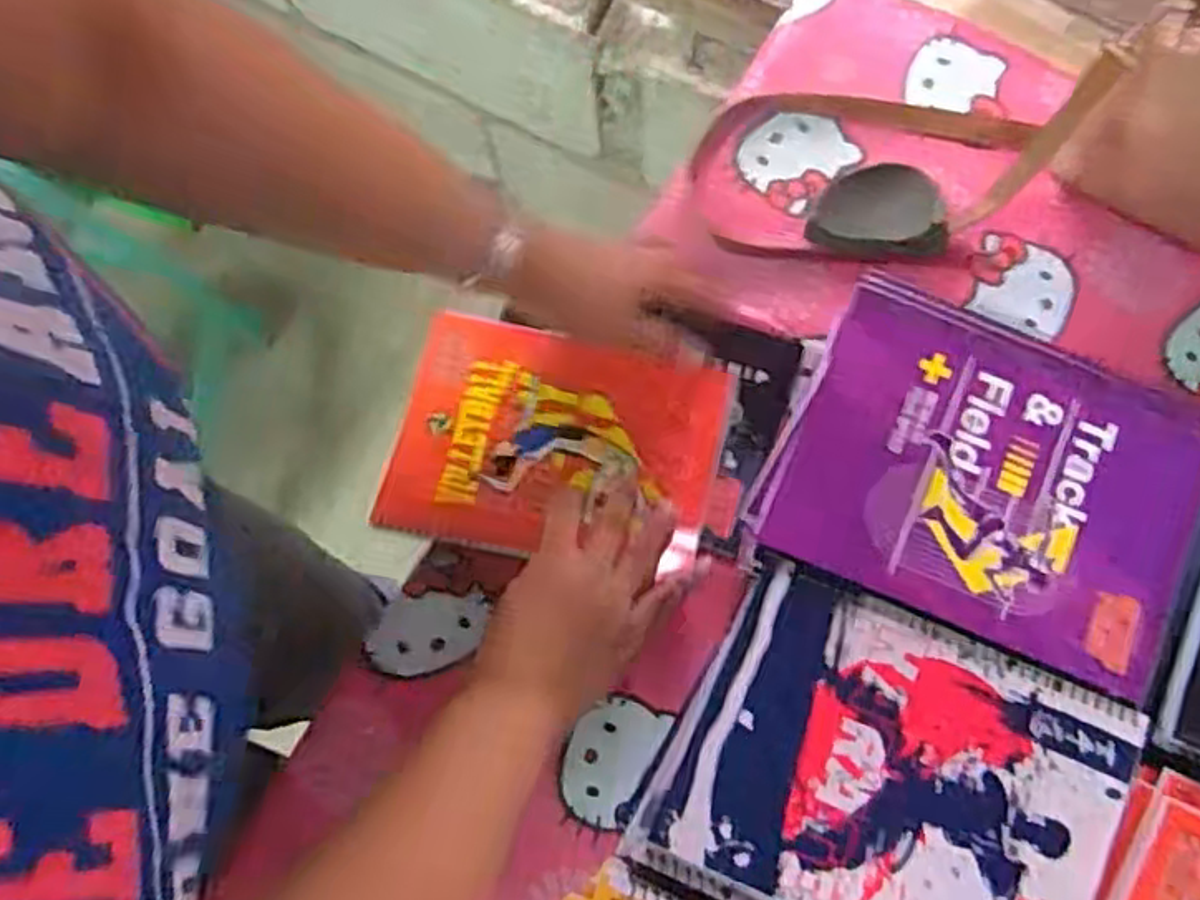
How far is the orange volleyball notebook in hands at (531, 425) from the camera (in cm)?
60.5
